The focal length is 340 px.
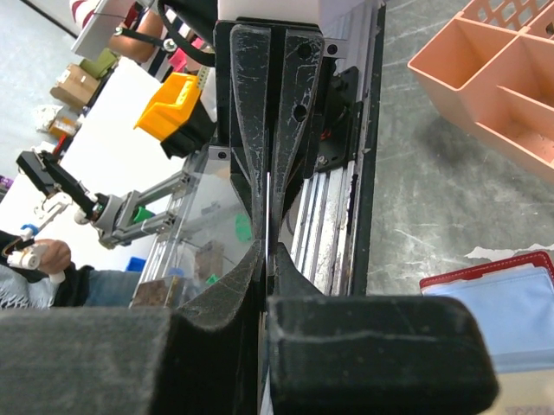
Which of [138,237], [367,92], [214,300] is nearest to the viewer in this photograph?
[214,300]

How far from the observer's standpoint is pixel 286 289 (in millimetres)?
89

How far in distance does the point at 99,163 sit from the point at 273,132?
2.33 meters

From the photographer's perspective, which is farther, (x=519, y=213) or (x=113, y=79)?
(x=113, y=79)

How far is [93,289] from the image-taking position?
1003 millimetres

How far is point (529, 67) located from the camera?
0.955 ft

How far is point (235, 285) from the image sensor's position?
9.3cm

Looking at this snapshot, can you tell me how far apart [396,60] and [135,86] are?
7.689ft

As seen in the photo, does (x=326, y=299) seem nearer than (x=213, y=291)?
Yes

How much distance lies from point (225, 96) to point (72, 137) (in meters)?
2.82

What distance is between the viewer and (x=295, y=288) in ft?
0.29

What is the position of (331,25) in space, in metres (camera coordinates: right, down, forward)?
(0.101, -0.380, 0.716)

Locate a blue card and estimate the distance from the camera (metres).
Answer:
(506,306), 0.262 metres

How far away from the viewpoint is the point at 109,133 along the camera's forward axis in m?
2.29

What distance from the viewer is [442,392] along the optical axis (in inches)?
1.13

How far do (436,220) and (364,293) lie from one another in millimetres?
108

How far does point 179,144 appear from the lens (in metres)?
0.89

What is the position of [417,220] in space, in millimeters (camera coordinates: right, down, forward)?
(143, 17, 363)
